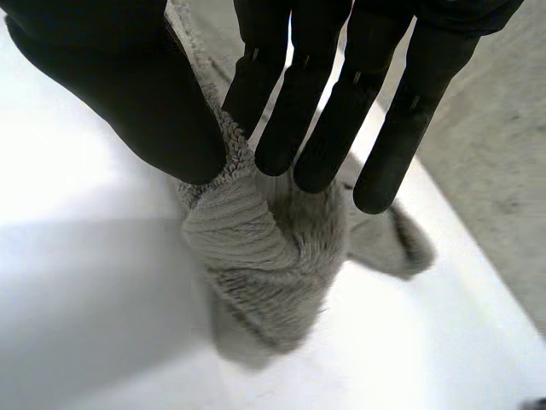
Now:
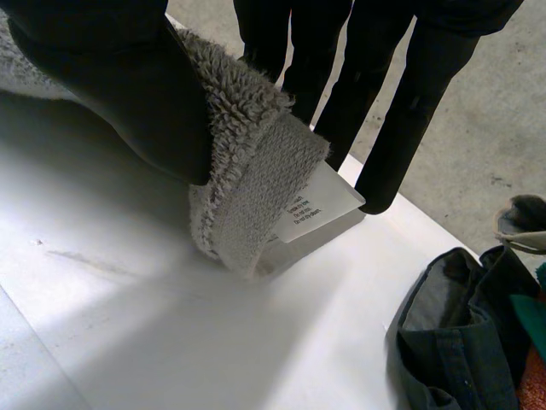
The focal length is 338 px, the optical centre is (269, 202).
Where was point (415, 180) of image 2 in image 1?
[533, 283]
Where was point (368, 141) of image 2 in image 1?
[492, 222]
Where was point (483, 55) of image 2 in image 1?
out of view
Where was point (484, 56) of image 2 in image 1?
out of view
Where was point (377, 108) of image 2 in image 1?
[517, 194]
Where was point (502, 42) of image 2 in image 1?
out of view
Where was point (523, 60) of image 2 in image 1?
out of view
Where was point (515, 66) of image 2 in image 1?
out of view
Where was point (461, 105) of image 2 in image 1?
out of view
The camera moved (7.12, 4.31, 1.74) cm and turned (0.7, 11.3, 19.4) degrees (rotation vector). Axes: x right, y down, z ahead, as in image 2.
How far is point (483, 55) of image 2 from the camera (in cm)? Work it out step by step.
Match in image 1: out of view, so can't triangulate
Depth ~ 47.7 cm
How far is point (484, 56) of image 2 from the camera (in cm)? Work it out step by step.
Match in image 1: out of view, so can't triangulate
Depth ~ 47.7 cm
